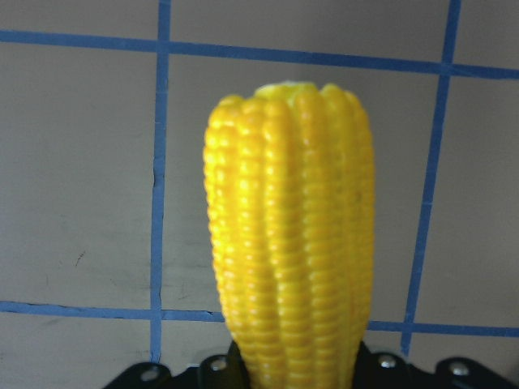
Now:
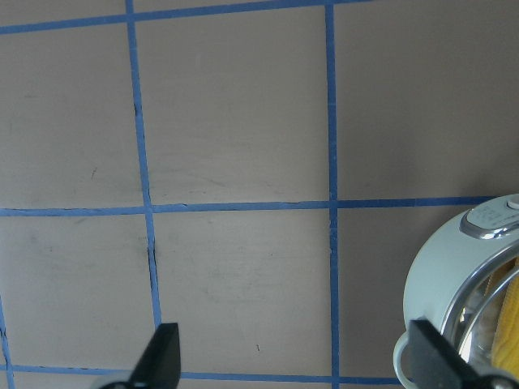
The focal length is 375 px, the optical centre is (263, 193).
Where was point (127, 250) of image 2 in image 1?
[119, 365]
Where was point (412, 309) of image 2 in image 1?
out of view
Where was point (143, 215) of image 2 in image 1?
[147, 322]
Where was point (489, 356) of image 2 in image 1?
out of view
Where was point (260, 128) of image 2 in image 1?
hidden
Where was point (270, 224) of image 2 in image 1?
hidden
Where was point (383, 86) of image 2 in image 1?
[495, 189]
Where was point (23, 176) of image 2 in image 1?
out of view
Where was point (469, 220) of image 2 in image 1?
out of view
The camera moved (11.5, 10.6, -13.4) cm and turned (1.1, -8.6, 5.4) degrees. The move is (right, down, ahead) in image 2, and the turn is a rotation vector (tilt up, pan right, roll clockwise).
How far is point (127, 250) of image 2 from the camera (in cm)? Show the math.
Same point in image 1: (119, 365)
Lens distortion: small
With the camera's turn undone = (119, 365) rotated by (-1.1, 8.6, -5.4) degrees = (196, 376)
Shift in y = 376 - 250 = 126 px
Pixels from centre = 376 - 193 = 183 px
Depth = (focal length * move down - pixels from centre * move ahead) / shift = (375 * 10.6 - 183 * (-13.4)) / 126 = (3975 - (-2452.2)) / 126 = 6427.2 / 126 = 51.0 cm
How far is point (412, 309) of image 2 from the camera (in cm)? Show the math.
Same point in image 1: out of view, so can't triangulate
Depth by eye ≈ 40.3 cm
